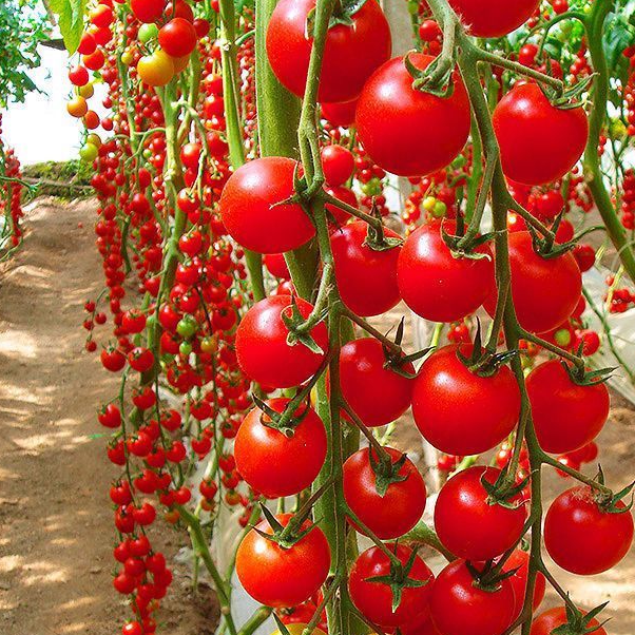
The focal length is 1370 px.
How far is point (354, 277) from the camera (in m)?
0.41
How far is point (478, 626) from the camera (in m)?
0.41
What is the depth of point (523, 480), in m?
0.39
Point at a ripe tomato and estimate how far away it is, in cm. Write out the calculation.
Pixel: (339, 43)
Edges: (267, 27), (387, 59)
Apparent size = √((387 - 267)² + (59 - 27)²) = 124 px
Physical size ≈ 3.5 cm
Depth = focal length × physical size / apparent size = 1370 × 3.5 / 124 = 38.7 cm
